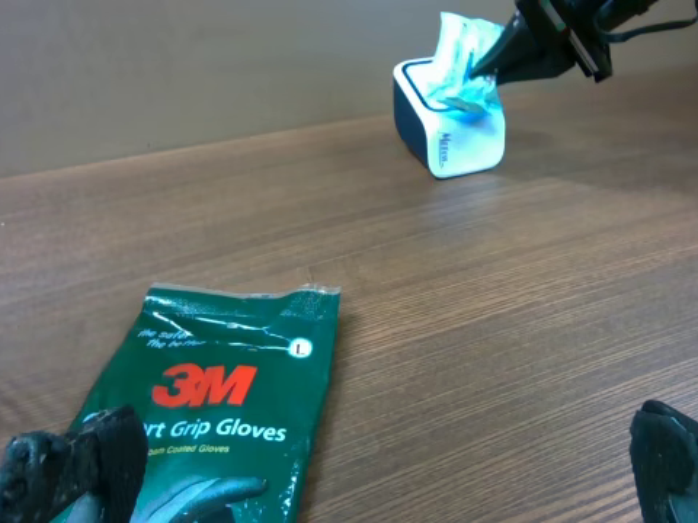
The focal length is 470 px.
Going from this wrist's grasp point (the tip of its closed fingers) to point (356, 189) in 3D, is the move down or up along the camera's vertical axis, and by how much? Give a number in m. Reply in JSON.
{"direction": "up", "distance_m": 0.106}

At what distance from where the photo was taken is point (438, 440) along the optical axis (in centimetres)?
25.3

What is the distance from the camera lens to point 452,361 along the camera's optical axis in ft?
0.968

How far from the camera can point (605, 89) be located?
2.157 feet

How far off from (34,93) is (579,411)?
0.579 metres

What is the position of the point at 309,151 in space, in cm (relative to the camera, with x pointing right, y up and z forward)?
(-4.4, 12.5, 54.7)

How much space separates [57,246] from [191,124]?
0.214 m

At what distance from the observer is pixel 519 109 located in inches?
24.18

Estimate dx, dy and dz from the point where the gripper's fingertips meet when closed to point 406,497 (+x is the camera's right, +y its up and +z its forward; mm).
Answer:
(21, -83, 136)

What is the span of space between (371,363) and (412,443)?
0.060 m

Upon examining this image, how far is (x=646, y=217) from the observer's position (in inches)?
15.88

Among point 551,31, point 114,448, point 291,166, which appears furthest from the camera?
point 291,166

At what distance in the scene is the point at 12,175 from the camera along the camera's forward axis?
548 mm

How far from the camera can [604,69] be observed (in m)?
0.350

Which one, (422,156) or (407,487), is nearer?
(407,487)

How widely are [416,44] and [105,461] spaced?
602 mm

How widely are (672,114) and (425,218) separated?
1.369 feet

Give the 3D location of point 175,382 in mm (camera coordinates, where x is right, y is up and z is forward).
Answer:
(-99, -70, 281)

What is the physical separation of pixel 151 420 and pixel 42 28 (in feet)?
1.393

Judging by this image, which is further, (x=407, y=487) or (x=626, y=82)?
(x=626, y=82)

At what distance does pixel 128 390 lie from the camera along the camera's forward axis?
0.280 meters

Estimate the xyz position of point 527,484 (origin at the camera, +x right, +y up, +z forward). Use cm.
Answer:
(9.0, -11.3, 23.0)

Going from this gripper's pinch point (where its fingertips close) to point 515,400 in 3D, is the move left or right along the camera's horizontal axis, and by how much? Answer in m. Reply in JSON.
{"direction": "right", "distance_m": 0.090}

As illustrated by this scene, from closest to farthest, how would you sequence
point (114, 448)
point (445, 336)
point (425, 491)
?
point (114, 448) → point (425, 491) → point (445, 336)

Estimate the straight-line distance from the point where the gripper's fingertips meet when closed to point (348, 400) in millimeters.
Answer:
191

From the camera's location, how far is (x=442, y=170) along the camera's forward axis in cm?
47.2

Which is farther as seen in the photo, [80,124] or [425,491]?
[80,124]
